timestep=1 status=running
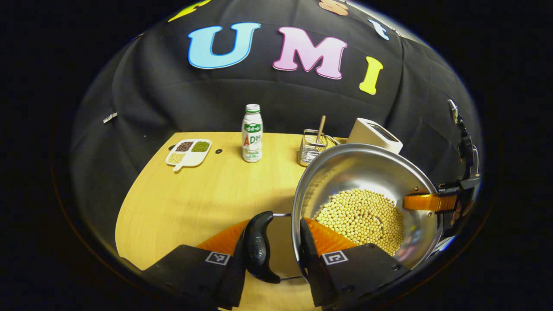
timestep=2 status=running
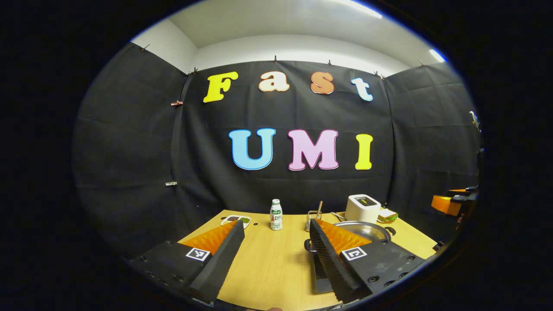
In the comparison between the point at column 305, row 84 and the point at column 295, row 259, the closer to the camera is the point at column 295, row 259.
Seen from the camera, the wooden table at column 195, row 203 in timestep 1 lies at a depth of 29.6 cm.
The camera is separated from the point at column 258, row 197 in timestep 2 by 94.6 cm.
